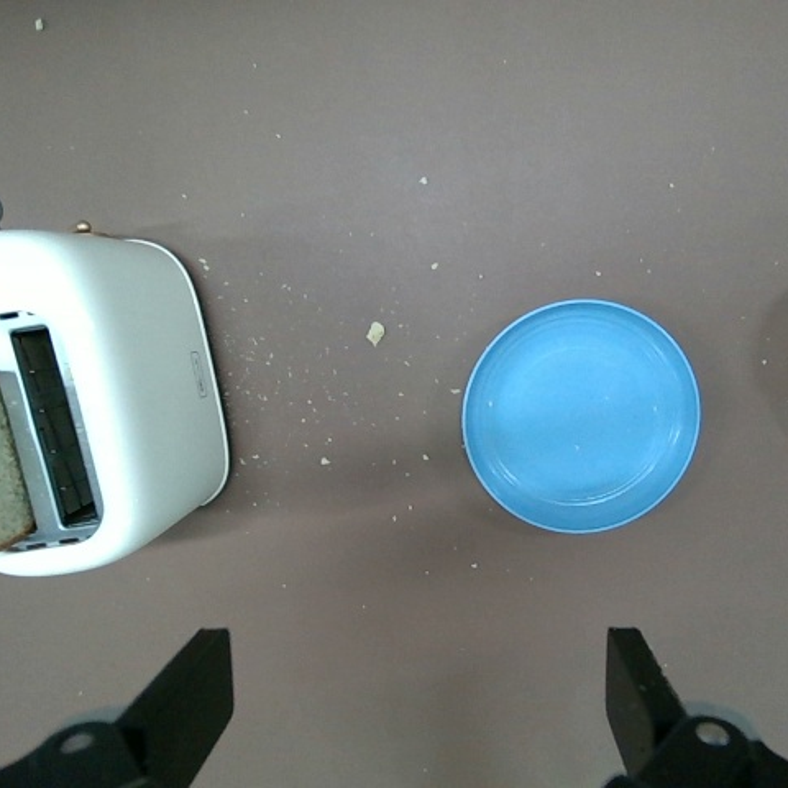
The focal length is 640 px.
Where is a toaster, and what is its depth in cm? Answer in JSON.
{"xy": [86, 320], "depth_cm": 38.7}
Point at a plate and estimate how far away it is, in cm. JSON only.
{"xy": [581, 401], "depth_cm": 54.5}
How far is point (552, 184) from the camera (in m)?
0.522
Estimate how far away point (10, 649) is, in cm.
59.3
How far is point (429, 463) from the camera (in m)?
0.561
